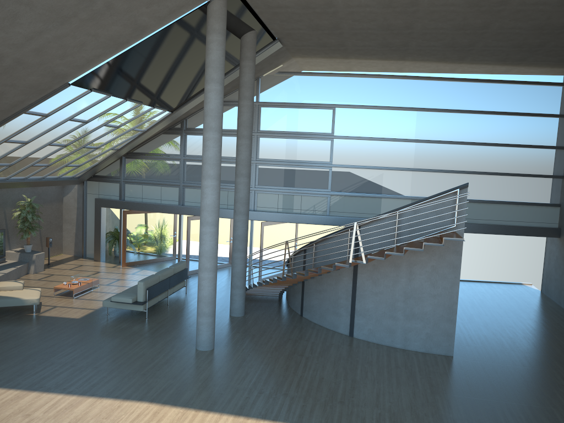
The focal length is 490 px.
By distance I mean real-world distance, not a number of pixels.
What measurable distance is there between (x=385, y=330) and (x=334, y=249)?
2.12m

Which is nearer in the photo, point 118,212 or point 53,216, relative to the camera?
point 53,216

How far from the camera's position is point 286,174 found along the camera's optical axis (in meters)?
15.7

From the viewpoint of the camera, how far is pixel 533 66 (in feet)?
48.1

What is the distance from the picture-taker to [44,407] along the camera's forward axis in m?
7.38

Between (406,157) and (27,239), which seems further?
(27,239)

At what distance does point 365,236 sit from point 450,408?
399cm

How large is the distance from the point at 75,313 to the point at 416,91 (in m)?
11.5

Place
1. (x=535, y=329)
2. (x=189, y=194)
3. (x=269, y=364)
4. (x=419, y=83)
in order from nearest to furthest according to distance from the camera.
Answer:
(x=269, y=364), (x=535, y=329), (x=419, y=83), (x=189, y=194)

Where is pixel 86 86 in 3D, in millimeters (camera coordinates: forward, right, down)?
(10360, -4141, -2658)

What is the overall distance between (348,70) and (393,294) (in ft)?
29.5

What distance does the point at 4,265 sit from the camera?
14.8 metres

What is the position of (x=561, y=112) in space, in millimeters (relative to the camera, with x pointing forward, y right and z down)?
(15066, 8622, -3050)

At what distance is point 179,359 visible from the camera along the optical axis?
9.37m

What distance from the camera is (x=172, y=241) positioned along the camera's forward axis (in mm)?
18478

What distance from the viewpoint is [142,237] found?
57.3 feet

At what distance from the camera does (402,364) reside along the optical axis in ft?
31.7

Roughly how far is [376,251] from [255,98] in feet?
24.3

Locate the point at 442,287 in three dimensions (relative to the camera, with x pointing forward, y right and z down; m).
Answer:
(10.16, 3.33, 1.58)

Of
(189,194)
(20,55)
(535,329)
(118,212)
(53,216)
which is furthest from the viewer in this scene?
(118,212)

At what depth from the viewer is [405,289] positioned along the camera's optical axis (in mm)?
10387

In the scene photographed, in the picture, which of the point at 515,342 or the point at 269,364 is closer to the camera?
the point at 269,364

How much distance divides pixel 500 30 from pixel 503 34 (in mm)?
402
